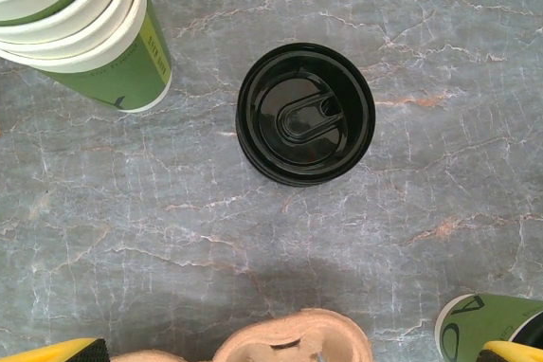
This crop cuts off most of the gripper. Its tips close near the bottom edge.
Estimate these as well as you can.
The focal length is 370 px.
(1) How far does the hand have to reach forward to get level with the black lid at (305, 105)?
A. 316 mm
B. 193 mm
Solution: B.
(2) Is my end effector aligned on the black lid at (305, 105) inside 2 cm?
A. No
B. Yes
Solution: A.
